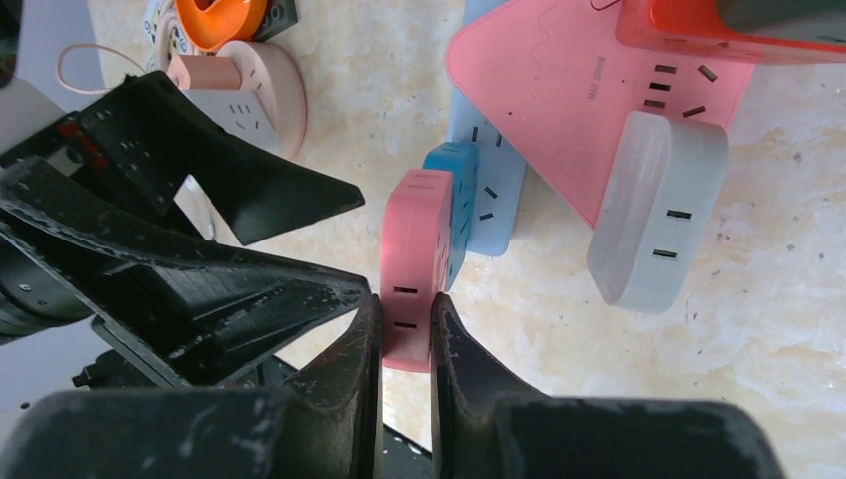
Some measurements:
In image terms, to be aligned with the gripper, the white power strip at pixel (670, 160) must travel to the left.
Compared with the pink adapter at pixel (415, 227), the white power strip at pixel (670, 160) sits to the right in the photo.
